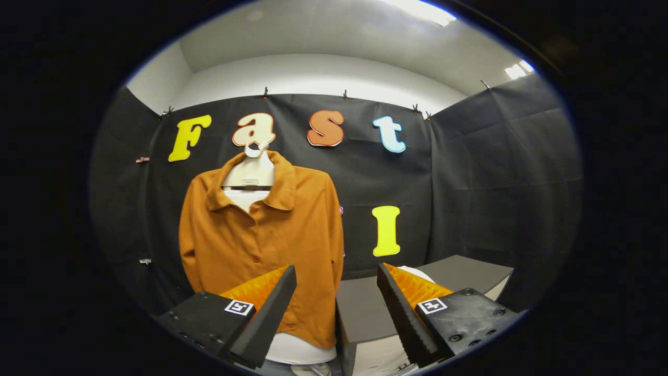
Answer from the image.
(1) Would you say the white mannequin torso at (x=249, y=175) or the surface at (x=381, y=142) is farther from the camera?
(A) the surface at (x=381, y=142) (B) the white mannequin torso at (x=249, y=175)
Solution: A
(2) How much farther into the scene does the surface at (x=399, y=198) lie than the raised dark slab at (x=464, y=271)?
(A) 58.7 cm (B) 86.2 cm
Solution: A
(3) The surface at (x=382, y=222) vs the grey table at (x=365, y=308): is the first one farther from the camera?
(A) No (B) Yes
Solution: B
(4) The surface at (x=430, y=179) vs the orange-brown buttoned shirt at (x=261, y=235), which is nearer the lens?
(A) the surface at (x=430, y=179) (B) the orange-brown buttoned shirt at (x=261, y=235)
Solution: B
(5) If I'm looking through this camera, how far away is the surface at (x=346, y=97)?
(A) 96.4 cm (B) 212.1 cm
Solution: A
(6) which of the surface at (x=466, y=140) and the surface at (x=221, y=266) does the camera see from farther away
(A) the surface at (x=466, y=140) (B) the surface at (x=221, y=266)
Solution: A
